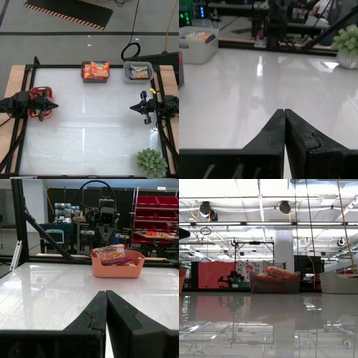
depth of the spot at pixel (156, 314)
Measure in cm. 39.5
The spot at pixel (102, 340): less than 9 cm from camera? Yes
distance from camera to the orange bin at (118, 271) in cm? 59.1
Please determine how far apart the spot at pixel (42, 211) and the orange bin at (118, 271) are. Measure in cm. 407.5
